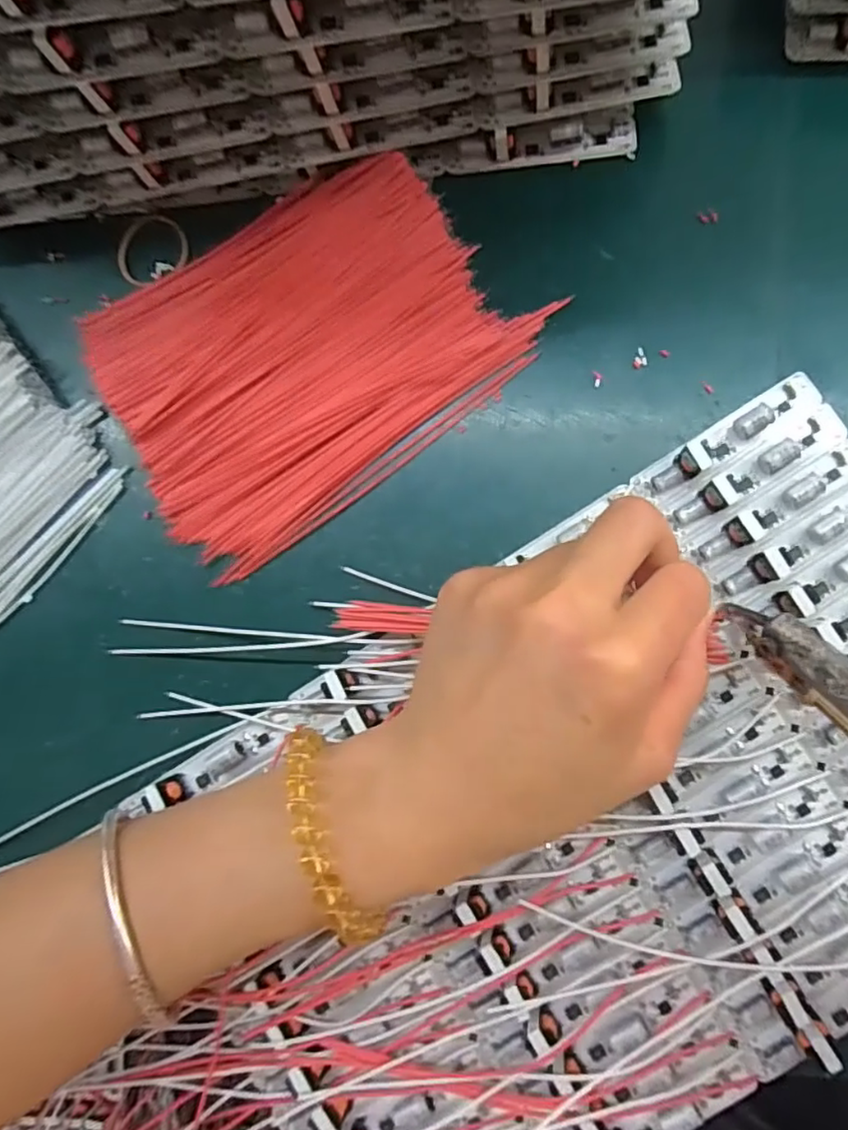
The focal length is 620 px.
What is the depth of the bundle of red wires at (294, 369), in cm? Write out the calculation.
Edge pixels: (194, 544), (567, 298)
Physical size ≈ 17.2 cm
Apparent size = sqrt((567 - 194)^2 + (544 - 298)^2) = 447 px
Distance from the camera = focal length * physical size / apparent size = 620 * 17.2 / 447 = 23.9 cm
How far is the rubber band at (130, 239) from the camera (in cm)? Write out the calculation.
Edge pixels: (116, 263), (184, 231)
Physical size ≈ 3.1 cm
Apparent size = sqrt((184 - 116)^2 + (263 - 231)^2) = 75 px
Distance from the camera = focal length * physical size / apparent size = 620 * 3.1 / 75 = 25.6 cm
